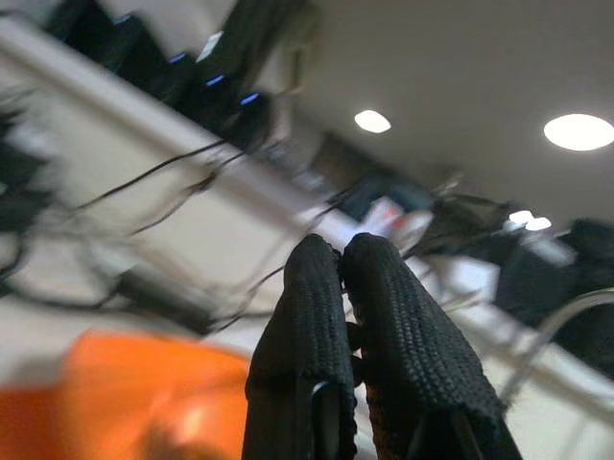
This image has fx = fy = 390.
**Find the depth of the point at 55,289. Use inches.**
16 inches

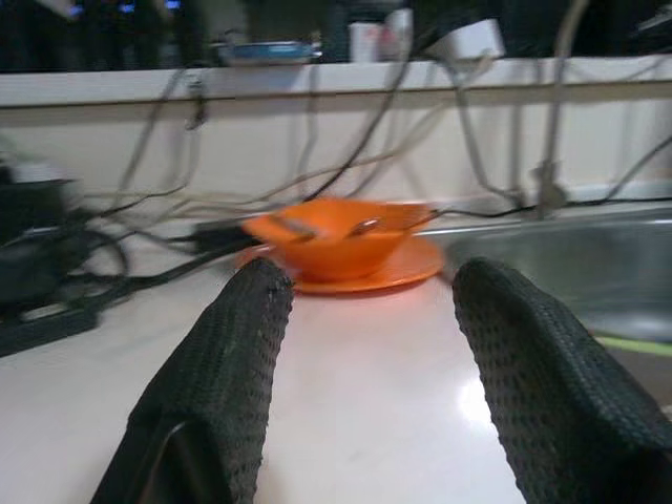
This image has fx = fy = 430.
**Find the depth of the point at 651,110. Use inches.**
28 inches

